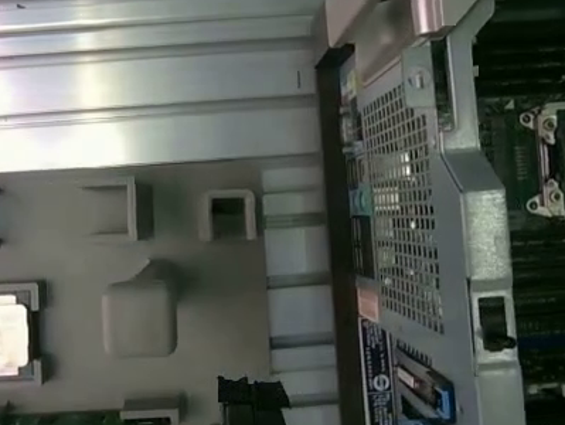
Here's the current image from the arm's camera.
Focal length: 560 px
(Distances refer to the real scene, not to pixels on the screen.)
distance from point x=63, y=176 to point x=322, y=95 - 17 cm
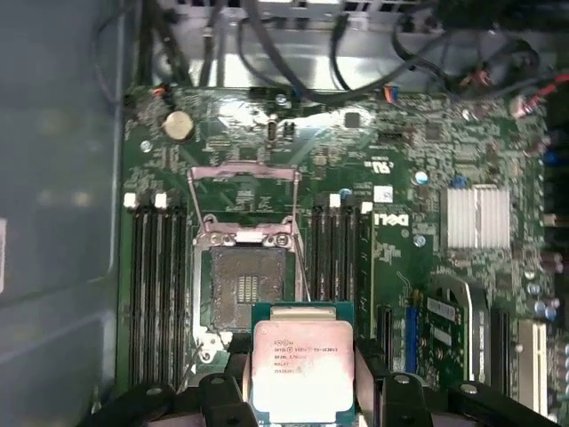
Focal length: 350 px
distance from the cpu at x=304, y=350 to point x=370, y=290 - 11 cm
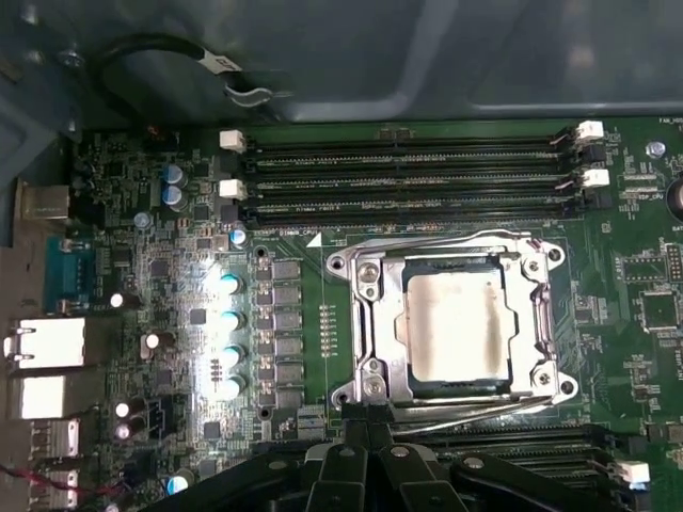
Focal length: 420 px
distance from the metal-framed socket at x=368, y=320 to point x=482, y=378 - 5 cm
